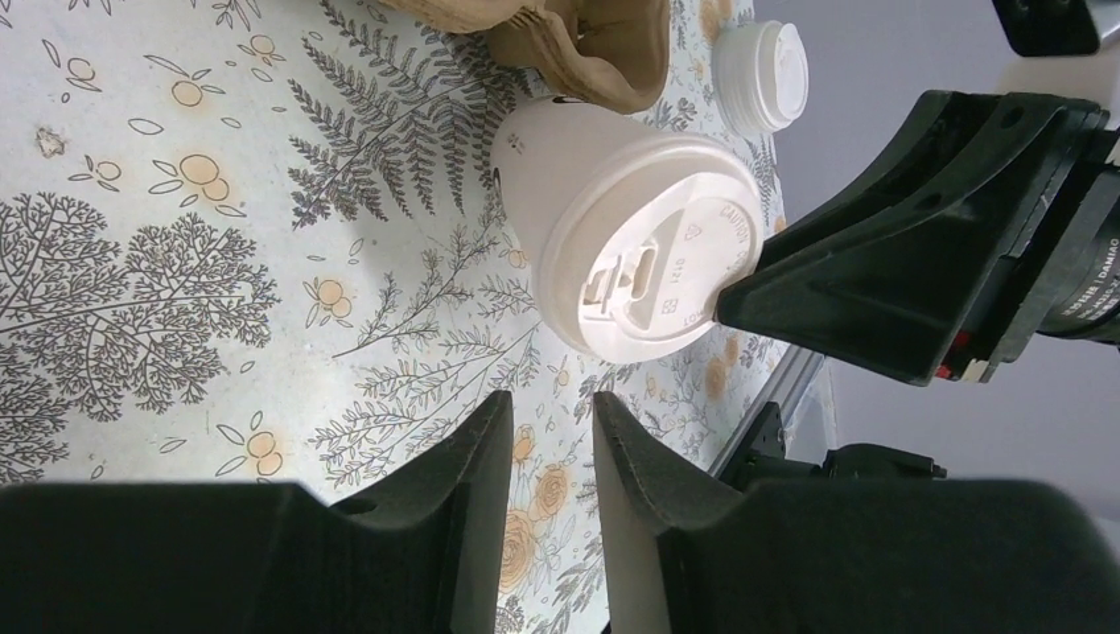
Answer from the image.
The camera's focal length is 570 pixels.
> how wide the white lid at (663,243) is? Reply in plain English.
A gripper closing on the white lid at (663,243) needs an opening of about 81 millimeters.
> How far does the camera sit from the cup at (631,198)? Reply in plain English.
From where the picture was taken, the cup at (631,198) is about 174 millimeters away.
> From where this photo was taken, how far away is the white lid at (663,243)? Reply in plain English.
The scene depth at the white lid at (663,243) is 188 millimeters.
